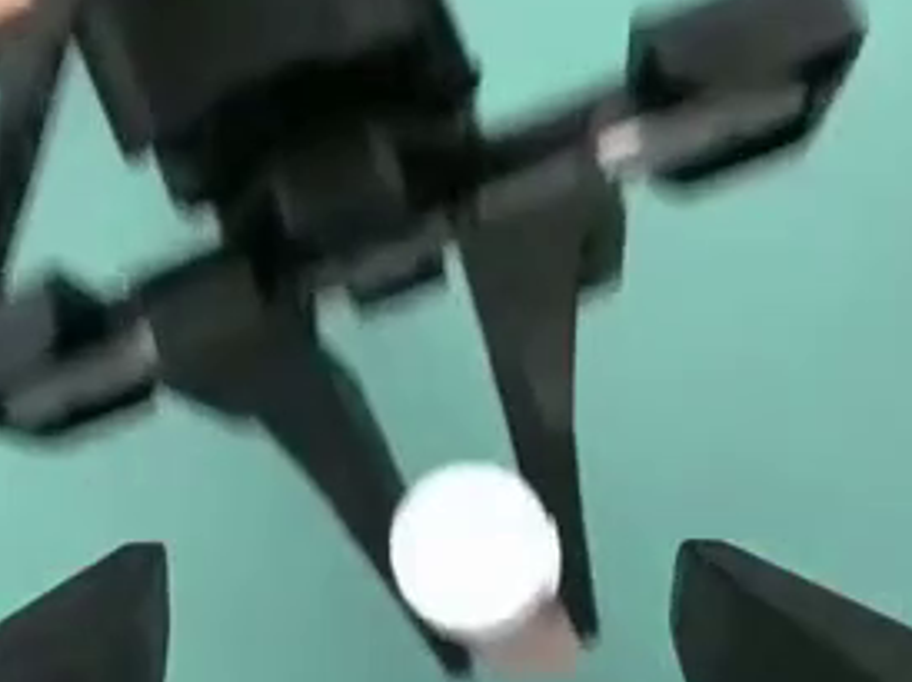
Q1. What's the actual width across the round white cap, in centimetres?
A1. The round white cap: about 2.7 cm.

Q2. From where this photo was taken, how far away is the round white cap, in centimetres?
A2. Maybe 17.2 cm.

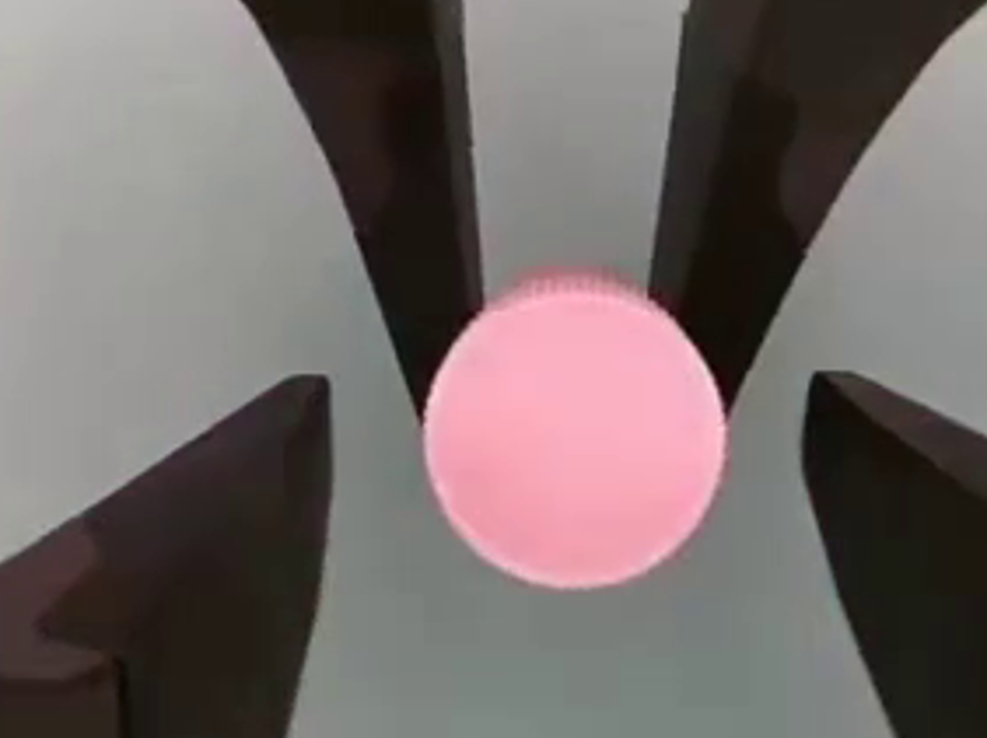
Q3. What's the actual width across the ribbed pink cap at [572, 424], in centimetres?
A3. The ribbed pink cap at [572, 424]: about 2.7 cm.

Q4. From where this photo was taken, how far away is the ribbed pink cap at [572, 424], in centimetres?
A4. Maybe 10.2 cm.

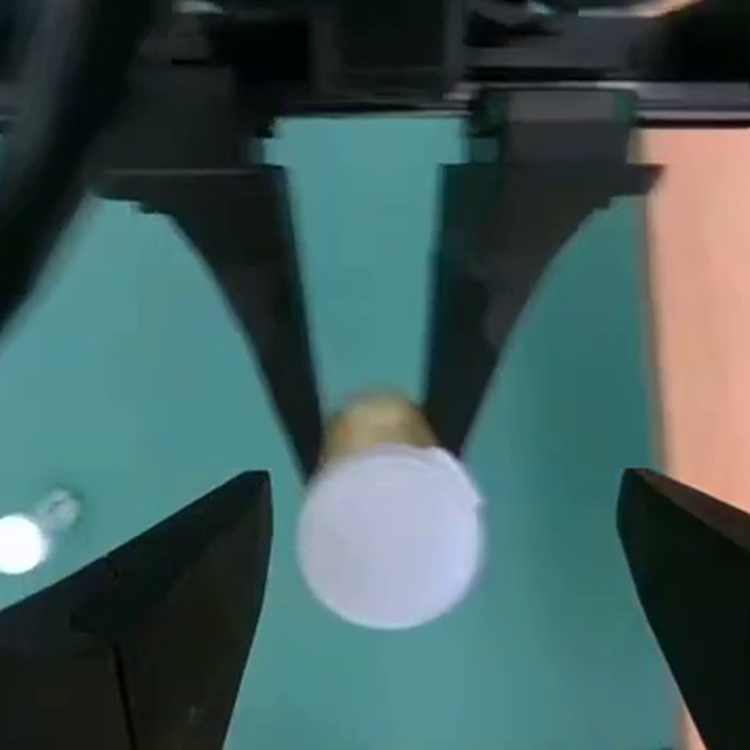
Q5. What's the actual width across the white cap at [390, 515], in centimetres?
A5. The white cap at [390, 515]: about 2.6 cm.

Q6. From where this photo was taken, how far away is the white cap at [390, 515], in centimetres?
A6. Maybe 9.4 cm.

